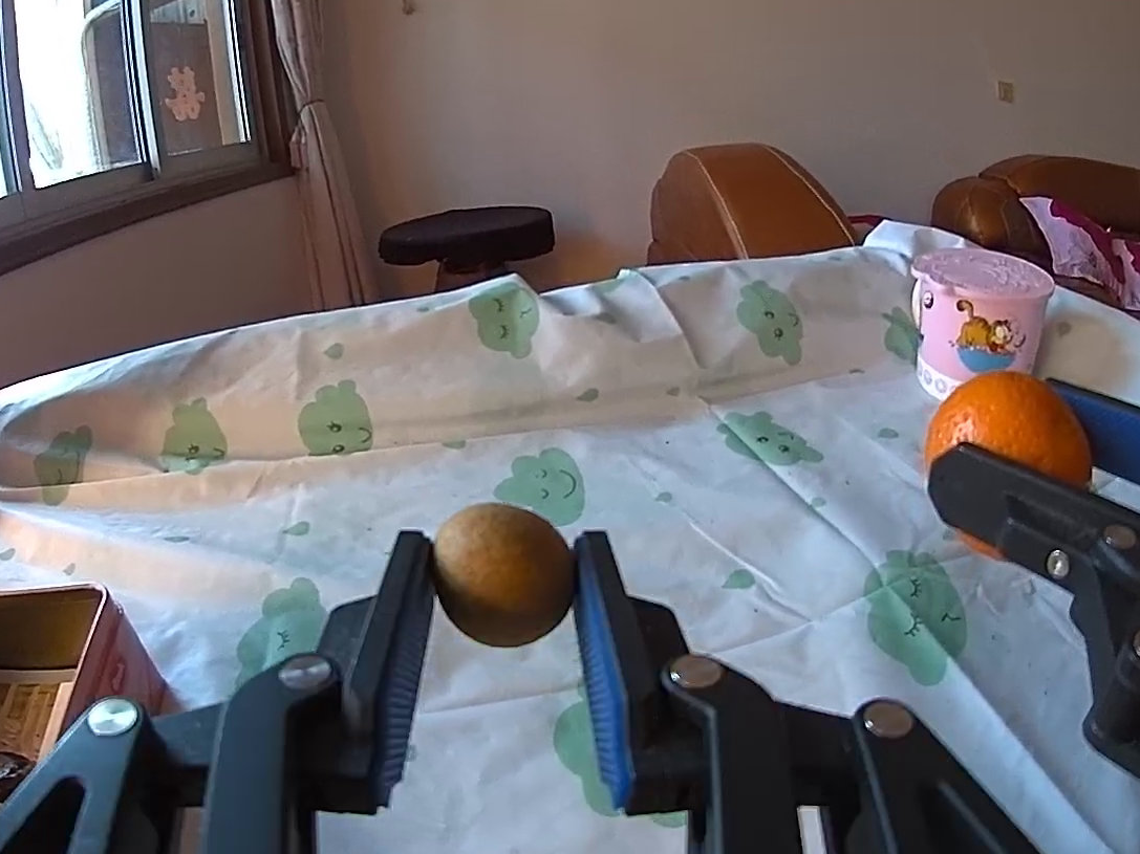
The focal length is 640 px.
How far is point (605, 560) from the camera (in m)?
0.107
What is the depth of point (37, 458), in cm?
33.6
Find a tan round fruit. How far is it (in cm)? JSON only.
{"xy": [504, 563], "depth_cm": 10.5}
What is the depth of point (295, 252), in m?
2.205
